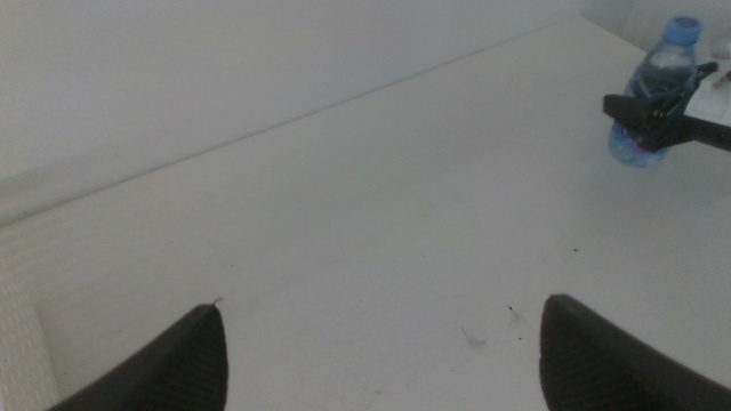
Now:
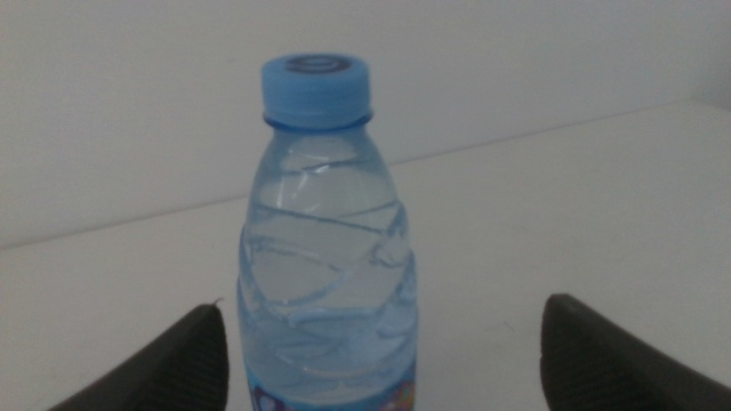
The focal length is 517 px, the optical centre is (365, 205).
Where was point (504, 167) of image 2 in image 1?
[438, 92]
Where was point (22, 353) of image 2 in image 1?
[186, 245]
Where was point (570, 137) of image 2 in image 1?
[486, 59]
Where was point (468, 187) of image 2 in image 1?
[414, 112]
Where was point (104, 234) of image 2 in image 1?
[193, 169]
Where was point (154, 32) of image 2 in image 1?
[212, 49]
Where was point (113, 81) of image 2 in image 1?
[191, 82]
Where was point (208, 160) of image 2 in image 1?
[247, 116]
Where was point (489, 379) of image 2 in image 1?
[421, 236]
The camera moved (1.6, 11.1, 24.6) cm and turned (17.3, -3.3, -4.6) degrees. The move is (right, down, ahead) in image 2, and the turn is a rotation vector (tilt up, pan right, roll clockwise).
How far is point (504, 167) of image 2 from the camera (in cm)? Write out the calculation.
In image 1: (438, 92)
Lens distortion: small
Corrected for the turn = (438, 92) rotated by (-17.3, 3.3, 4.6) degrees = (470, 257)
Disparity in y = 257 - 167 = 90 px
Pixels from centre = 257 - 205 = 52 px
Depth = (focal length * move down - pixels from centre * move ahead) / disparity = (517 * 11.1 - 52 * 24.6) / 90 = (5738.7 - 1279.2) / 90 = 4459.5 / 90 = 49.5 cm
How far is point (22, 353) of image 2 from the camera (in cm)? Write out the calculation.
In image 1: (186, 245)
Lens distortion: small
Corrected for the turn = (186, 245) rotated by (-17.3, 3.3, 4.6) degrees = (199, 394)
Disparity in x = 199 - 22 = 177 px
Pixels from centre = 199 - 365 = -166 px
Depth = (focal length * move right - pixels from centre * move ahead) / disparity = (517 * 1.6 - (-166) * 24.6) / 177 = (827.2 - (-4083.6)) / 177 = 4910.8 / 177 = 27.7 cm
